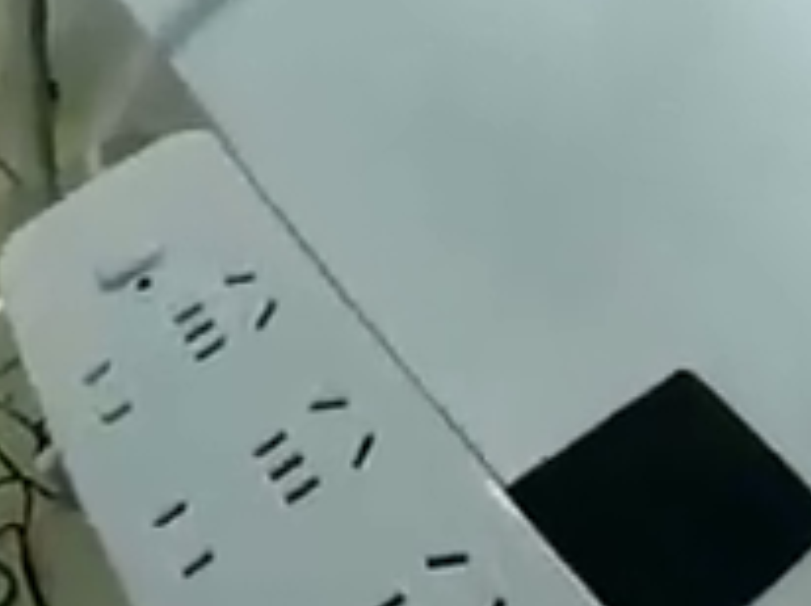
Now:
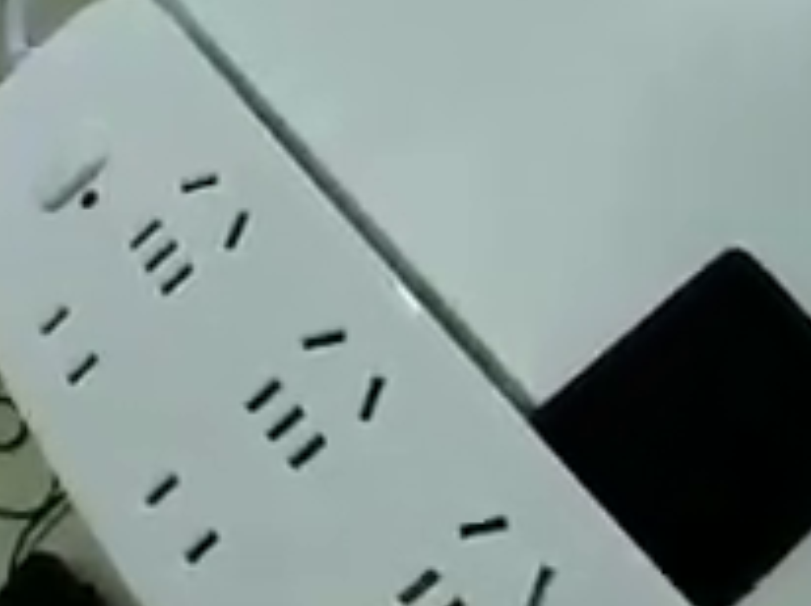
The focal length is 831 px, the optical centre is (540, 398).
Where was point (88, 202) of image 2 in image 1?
[142, 286]
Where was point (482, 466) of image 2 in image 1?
[453, 513]
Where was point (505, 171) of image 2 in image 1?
[494, 303]
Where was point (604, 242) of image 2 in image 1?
[572, 362]
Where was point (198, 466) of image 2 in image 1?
[206, 496]
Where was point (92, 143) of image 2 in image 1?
[151, 240]
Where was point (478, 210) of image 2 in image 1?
[468, 331]
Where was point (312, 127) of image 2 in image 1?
[336, 257]
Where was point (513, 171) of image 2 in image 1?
[500, 303]
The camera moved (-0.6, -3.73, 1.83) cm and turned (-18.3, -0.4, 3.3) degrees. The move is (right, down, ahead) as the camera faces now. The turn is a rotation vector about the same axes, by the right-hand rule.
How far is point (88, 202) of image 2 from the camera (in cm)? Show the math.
Match in image 1: (142, 286)
Lens distortion: too large to triangulate
Depth ≈ 14.4 cm
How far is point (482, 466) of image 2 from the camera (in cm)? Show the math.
Match in image 1: (453, 513)
Lens distortion: small
Corrected for the turn = (453, 513) rotated by (18.3, 0.4, -3.3) degrees = (457, 250)
Disparity in y = 250 - 466 = -216 px
Pixels from centre = 250 - 398 = -148 px
Depth = (focal length · move down - pixels from centre · move ahead) / disparity = (831 · (-3.73) - (-148) · 1.83) / (-216) = (-3099.63 - (-270.84)) / (-216) = -2828.79 / (-216) = 13.1 cm
